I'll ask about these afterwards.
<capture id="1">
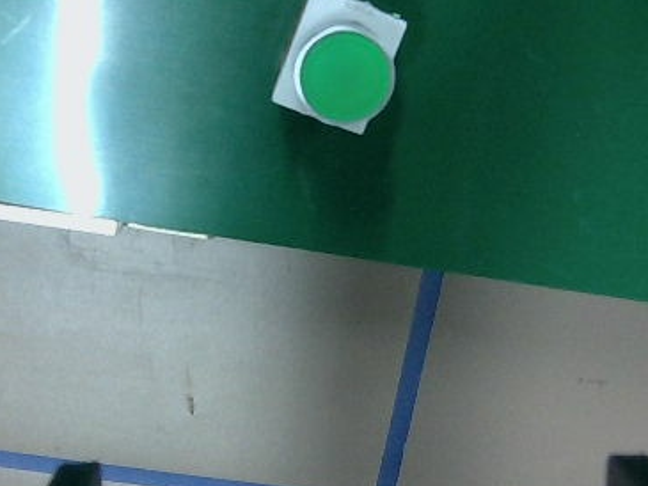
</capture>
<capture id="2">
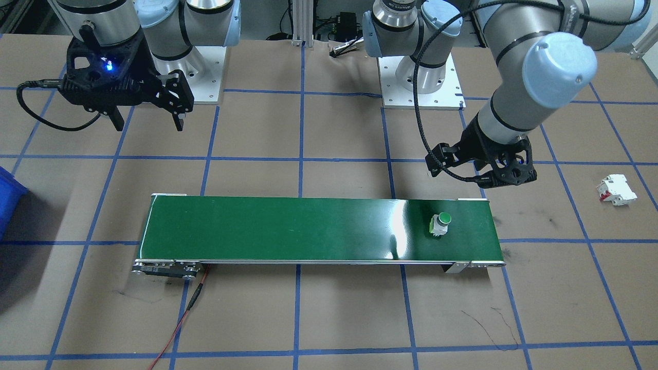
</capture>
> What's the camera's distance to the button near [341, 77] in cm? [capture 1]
about 26.2 centimetres
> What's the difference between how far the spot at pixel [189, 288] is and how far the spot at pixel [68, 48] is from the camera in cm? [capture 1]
about 10.9 centimetres
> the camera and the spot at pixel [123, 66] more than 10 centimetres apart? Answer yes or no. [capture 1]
yes
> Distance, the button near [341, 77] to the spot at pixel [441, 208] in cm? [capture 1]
about 6.4 centimetres
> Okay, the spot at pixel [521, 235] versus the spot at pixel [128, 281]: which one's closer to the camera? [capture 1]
the spot at pixel [521, 235]
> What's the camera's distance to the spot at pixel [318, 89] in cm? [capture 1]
about 26.3 centimetres
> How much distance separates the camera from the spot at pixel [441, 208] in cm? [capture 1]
about 29.6 centimetres
